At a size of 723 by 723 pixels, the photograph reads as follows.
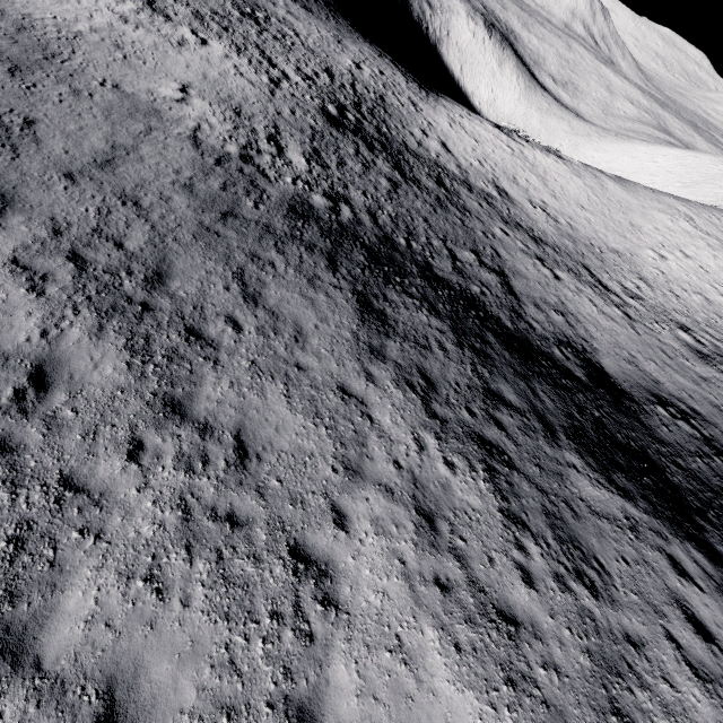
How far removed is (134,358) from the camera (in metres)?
8.08

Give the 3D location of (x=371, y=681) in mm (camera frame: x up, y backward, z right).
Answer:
(-5046, -5695, 151)

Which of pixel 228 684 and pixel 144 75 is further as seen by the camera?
pixel 144 75

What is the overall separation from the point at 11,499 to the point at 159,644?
331 cm

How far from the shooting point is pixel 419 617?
21.2ft

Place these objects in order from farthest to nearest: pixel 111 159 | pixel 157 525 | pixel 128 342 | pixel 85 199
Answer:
pixel 111 159 > pixel 85 199 > pixel 128 342 > pixel 157 525

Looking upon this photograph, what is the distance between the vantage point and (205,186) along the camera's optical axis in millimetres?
13508

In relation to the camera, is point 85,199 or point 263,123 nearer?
point 85,199

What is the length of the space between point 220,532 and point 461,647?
4.69m

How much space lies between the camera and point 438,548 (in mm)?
7492

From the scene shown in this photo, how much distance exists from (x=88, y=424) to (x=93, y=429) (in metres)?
0.16

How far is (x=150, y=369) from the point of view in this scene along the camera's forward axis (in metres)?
8.05

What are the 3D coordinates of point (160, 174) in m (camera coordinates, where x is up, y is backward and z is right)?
(6.68, -12.92, -7.17)

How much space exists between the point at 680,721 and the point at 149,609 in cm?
938

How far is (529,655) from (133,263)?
12.7m

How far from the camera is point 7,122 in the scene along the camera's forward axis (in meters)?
11.5

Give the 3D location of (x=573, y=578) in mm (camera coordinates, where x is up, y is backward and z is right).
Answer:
(-4749, -7895, 4626)

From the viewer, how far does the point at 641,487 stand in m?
10.7

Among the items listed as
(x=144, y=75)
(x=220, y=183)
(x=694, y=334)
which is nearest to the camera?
(x=220, y=183)

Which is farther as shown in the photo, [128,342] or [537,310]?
[537,310]

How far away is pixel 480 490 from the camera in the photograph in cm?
878

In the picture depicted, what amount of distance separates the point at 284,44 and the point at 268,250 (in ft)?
83.9

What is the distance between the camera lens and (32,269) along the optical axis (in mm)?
8570
